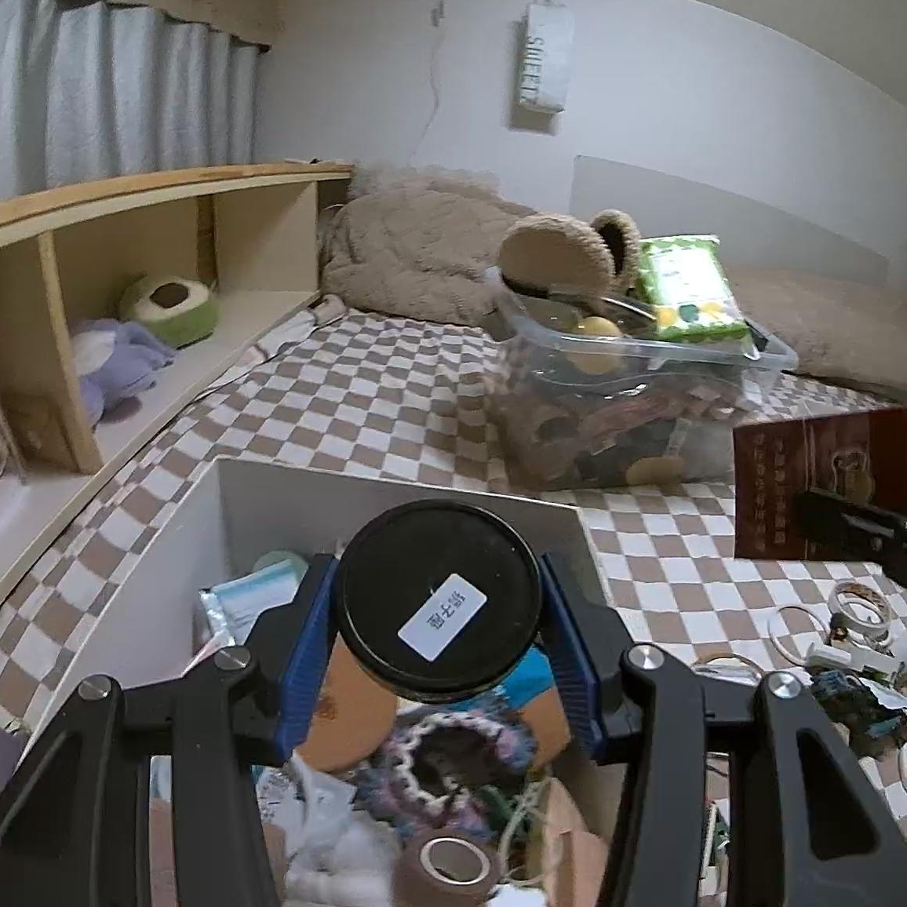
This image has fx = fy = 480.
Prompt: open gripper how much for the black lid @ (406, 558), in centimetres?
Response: Approximately 4.6 centimetres.

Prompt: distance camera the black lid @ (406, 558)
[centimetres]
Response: Approximately 11.1 centimetres.

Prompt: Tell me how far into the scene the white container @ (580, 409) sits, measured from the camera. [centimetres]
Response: Approximately 50.3 centimetres.

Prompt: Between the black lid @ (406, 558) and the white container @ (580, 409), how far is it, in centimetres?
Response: Approximately 43.0 centimetres.

